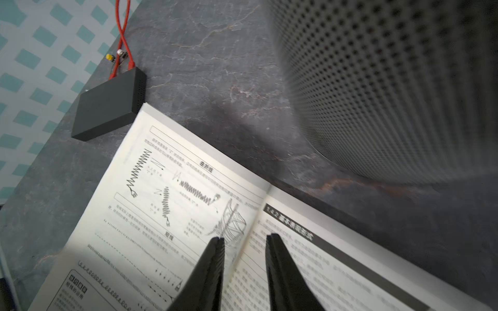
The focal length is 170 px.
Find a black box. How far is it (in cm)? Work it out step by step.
Position in the image: (109, 105)
Endpoints: (74, 121), (145, 90)
Size in the image = √((145 − 74)² + (121 − 90)²) = 77 px
Physical size ≈ 16.4 cm
Depth = focal length × physical size / size in the image = 170 × 16.4 / 77 = 36.2 cm
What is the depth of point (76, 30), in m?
0.433
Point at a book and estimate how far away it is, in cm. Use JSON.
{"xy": [175, 196], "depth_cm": 18.2}
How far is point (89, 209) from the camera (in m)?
0.185
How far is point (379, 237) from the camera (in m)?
0.169
